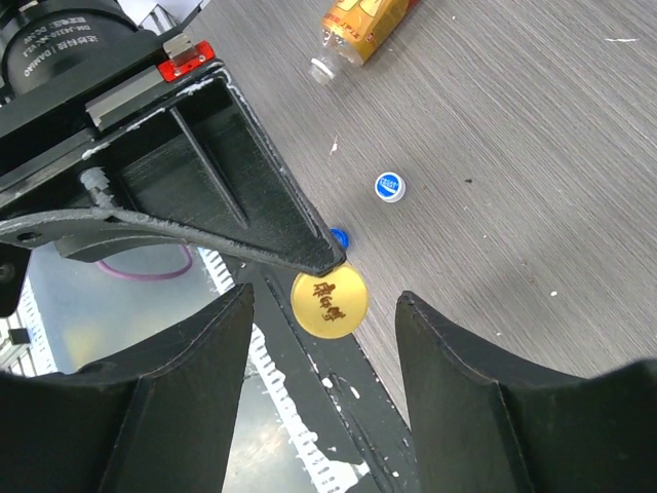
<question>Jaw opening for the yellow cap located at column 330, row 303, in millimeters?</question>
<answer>around 28 millimeters</answer>
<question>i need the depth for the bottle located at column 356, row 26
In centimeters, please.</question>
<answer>around 40.8 centimeters</answer>
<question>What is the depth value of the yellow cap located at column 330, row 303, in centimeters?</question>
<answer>around 15.0 centimeters</answer>
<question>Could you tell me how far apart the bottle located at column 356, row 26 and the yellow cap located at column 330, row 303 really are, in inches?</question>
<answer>around 14.1 inches</answer>
